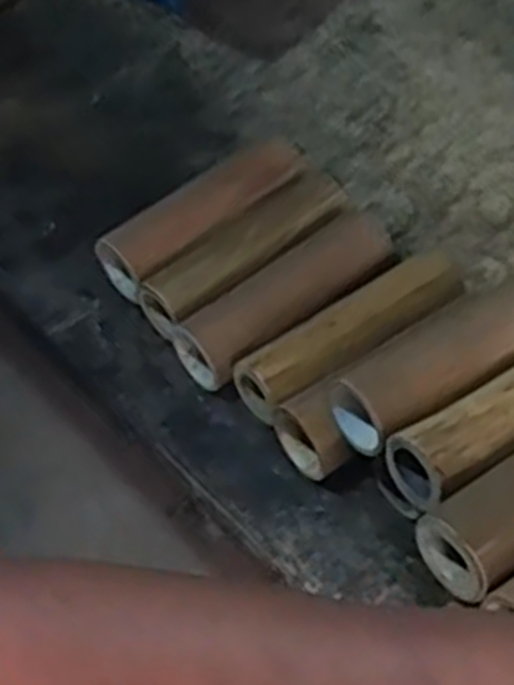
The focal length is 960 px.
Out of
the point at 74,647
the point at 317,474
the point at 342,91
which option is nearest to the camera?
the point at 74,647

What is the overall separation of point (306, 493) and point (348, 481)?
3.1 centimetres

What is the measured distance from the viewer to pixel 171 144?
35.54 inches

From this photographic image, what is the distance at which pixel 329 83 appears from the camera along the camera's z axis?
0.97 metres

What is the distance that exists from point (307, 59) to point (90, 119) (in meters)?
0.22

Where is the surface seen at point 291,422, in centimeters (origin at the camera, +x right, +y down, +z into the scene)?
(2.4, 5.6, 65.9)

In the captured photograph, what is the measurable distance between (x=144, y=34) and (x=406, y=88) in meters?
0.27

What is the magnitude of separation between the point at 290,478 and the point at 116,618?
0.36m

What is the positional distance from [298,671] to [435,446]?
0.28 m

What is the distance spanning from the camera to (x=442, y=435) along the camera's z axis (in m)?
0.56

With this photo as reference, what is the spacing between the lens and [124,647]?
307 mm

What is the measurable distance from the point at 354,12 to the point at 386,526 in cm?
60.7

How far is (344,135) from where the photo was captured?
0.91m

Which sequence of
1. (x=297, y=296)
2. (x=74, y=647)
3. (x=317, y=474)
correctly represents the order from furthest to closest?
(x=297, y=296) → (x=317, y=474) → (x=74, y=647)

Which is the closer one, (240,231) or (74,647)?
(74,647)

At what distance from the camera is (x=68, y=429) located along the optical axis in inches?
54.78

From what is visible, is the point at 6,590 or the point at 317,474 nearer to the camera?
the point at 6,590

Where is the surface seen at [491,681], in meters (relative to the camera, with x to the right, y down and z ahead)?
(0.069, 0.099, 0.271)

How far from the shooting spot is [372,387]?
0.59 metres

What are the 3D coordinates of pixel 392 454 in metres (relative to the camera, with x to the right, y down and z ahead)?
(0.083, 0.069, 0.586)

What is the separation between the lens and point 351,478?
660 mm

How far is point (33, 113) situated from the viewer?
0.97 m

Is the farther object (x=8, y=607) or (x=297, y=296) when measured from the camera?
(x=297, y=296)
